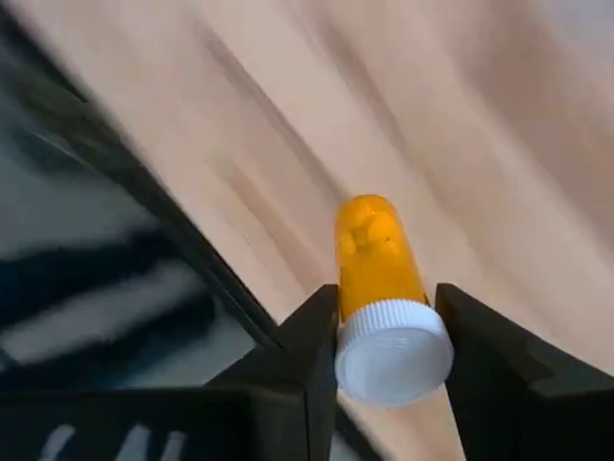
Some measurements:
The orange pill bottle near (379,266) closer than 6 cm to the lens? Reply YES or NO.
NO
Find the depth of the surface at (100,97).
approx. 27.9 cm
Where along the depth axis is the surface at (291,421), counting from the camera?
approx. 5.3 cm
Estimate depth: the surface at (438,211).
approx. 22.7 cm
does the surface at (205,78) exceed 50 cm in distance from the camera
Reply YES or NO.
NO
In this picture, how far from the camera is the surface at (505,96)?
approx. 20.3 cm
